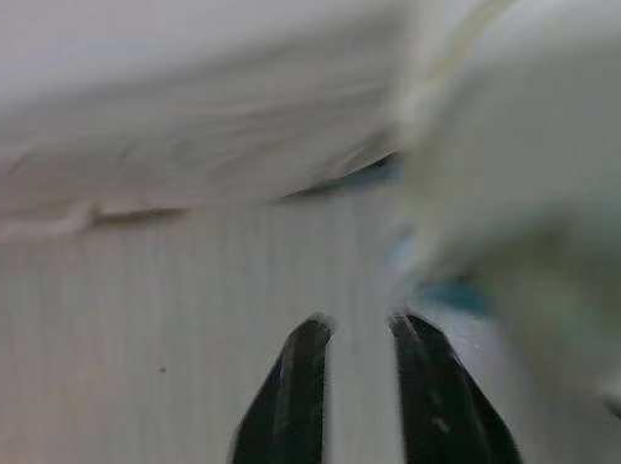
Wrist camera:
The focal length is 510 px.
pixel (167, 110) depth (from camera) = 27.3 centimetres
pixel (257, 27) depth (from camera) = 21.7 centimetres
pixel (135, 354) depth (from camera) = 80.2 centimetres
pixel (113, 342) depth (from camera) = 82.0 centimetres
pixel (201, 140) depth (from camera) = 30.6 centimetres
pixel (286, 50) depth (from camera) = 22.1 centimetres
